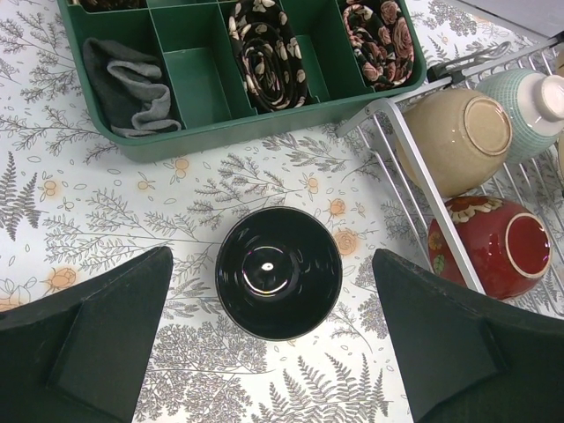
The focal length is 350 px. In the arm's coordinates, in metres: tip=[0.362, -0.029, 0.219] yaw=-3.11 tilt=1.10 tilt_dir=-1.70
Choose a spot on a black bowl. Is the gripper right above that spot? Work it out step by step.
Black bowl: at (278, 269)
Where the gripper would land: (221, 268)
Offset right in the picture ≈ 0.062 m
Offset up in the picture ≈ 0.002 m
Picture right, in the arm's axes = (cos(yaw), sin(yaw)) = (cos(-3.11), sin(-3.11)) = (-1.000, -0.032)
Picture up, in the arm's axes = (-sin(yaw), cos(yaw)) = (0.032, -1.000)
Move = offset right × picture right + offset up × picture up = 0.062 × (-1.000, -0.032) + 0.002 × (0.032, -1.000) = (-0.062, -0.004) m
Target = tip + move = (0.362, -0.029) + (-0.062, -0.004) = (0.300, -0.033) m
Distance to move = √((-0.062)² + (-0.004)²) = 0.062 m
Lined up (within 0.02 m)? 0.062 ≥ 0.02, so no
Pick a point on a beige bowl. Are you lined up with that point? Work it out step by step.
Beige bowl: at (459, 127)
Where the gripper would land: (221, 268)
Offset right in the picture ≈ 0.201 m
Offset up in the picture ≈ 0.127 m
Picture right, in the arm's axes = (cos(yaw), sin(yaw)) = (cos(-3.11), sin(-3.11)) = (-1.000, -0.032)
Picture up, in the arm's axes = (-sin(yaw), cos(yaw)) = (0.032, -1.000)
Move = offset right × picture right + offset up × picture up = 0.201 × (-1.000, -0.032) + 0.127 × (0.032, -1.000) = (-0.197, -0.133) m
Target = tip + move = (0.362, -0.029) + (-0.197, -0.133) = (0.165, -0.162) m
Distance to move = √((-0.197)² + (-0.133)²) = 0.238 m
Lined up (within 0.02 m)? 0.238 ≥ 0.02, so no
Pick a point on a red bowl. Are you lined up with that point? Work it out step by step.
Red bowl: at (506, 241)
Where the gripper would land: (221, 268)
Offset right in the picture ≈ 0.240 m
Offset up in the picture ≈ 0.024 m
Picture right, in the arm's axes = (cos(yaw), sin(yaw)) = (cos(-3.11), sin(-3.11)) = (-1.000, -0.032)
Picture up, in the arm's axes = (-sin(yaw), cos(yaw)) = (0.032, -1.000)
Move = offset right × picture right + offset up × picture up = 0.240 × (-1.000, -0.032) + 0.024 × (0.032, -1.000) = (-0.239, -0.032) m
Target = tip + move = (0.362, -0.029) + (-0.239, -0.032) = (0.123, -0.061) m
Distance to move = √((-0.239)² + (-0.032)²) = 0.241 m
Lined up (within 0.02 m)? 0.241 ≥ 0.02, so no
